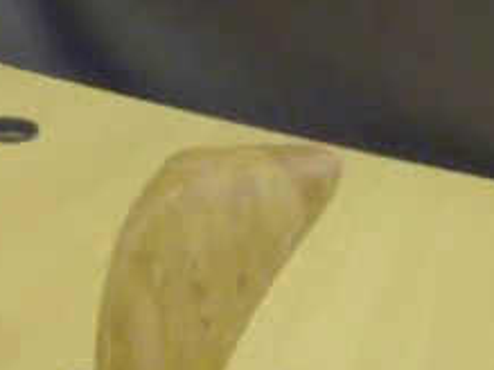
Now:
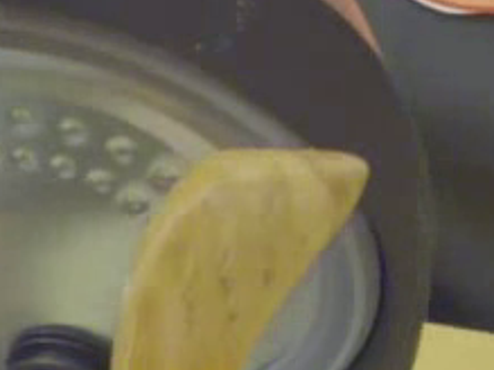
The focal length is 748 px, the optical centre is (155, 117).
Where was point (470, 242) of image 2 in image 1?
[129, 10]
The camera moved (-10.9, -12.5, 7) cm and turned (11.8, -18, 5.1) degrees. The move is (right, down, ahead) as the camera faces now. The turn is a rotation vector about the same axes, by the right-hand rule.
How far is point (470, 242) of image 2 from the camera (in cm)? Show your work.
Same point in image 1: (129, 10)
Lens distortion: too large to triangulate
Depth ≈ 73.5 cm
